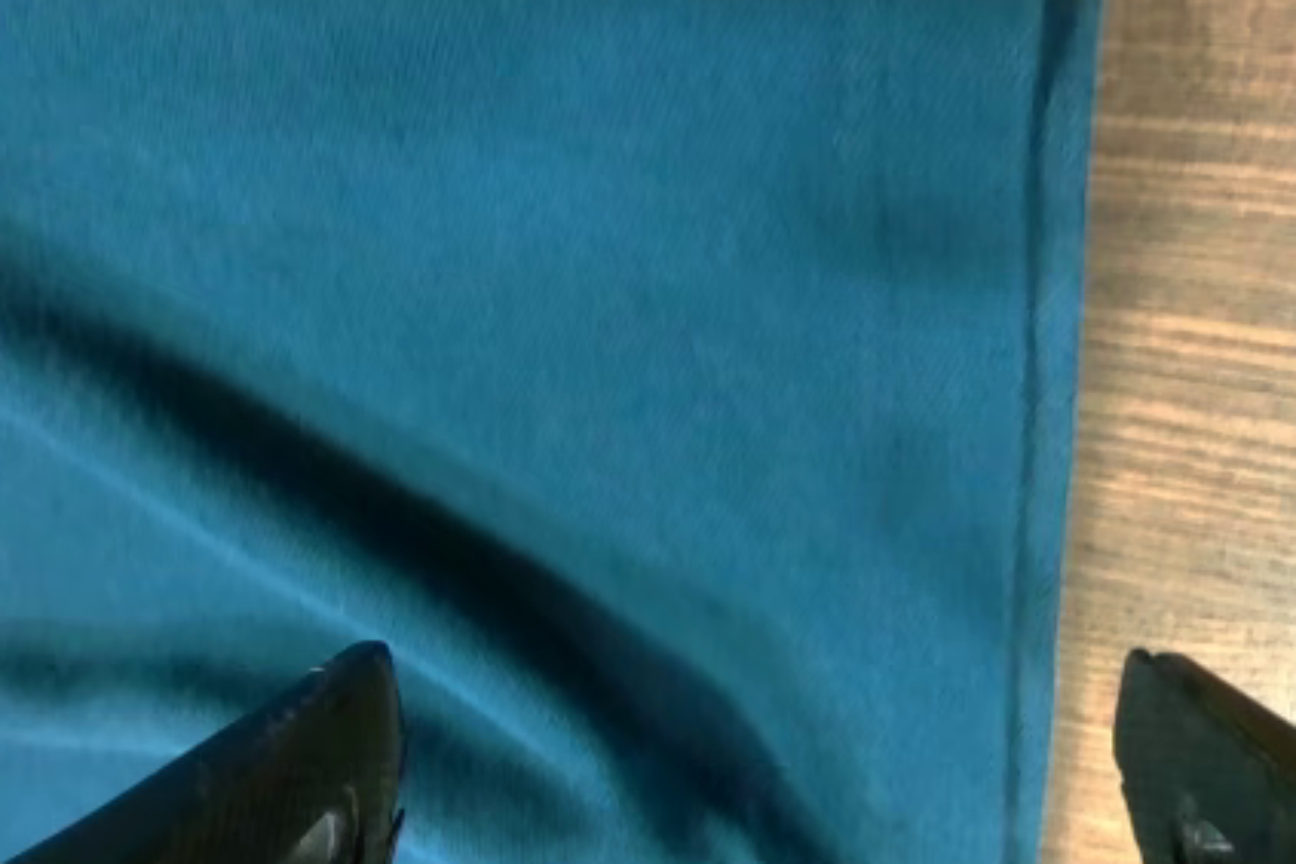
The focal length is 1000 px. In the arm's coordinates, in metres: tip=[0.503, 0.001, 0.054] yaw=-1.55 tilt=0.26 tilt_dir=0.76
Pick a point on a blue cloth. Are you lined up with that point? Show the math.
Blue cloth: pixel (445, 301)
Going straight down, the gripper lands at: (849, 473)
Gap right in the image ~ -0.065 m
Gap up in the image ~ 0.023 m
Image right, in the arm's axes = (cos(yaw), sin(yaw)) = (cos(-1.55), sin(-1.55)) = (0.021, -1.000)
Image up, in the arm's axes = (-sin(yaw), cos(yaw)) = (1.000, 0.021)
Move = gap right * image right + gap up * image up = -0.065 * (0.021, -1.000) + 0.023 * (1.000, 0.021) = (0.022, 0.065) m
Goal = tip + move = (0.503, 0.001) + (0.022, 0.065) = (0.525, 0.066) m
Length of the move = sqrt(0.022**2 + 0.065**2) = 0.069 m
Lined up (within 0.02 m)? 0.069 >= 0.02, so no
